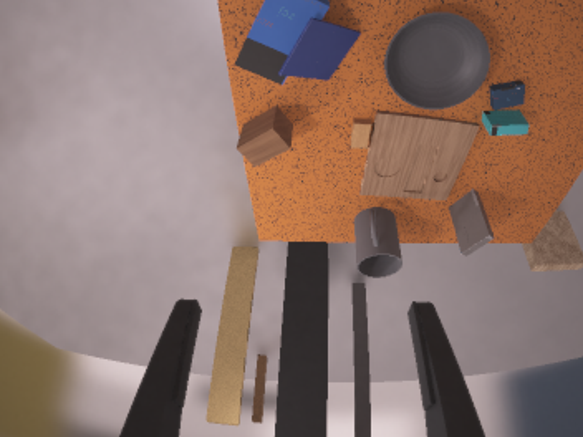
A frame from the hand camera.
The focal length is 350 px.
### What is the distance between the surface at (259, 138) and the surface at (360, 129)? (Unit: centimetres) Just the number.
14.6

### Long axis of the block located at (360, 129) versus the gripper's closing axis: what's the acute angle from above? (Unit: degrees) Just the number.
90

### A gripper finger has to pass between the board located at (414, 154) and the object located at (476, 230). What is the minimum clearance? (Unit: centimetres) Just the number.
2.6

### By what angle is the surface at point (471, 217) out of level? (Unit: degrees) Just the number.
90

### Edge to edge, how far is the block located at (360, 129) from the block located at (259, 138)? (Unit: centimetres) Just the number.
8.7

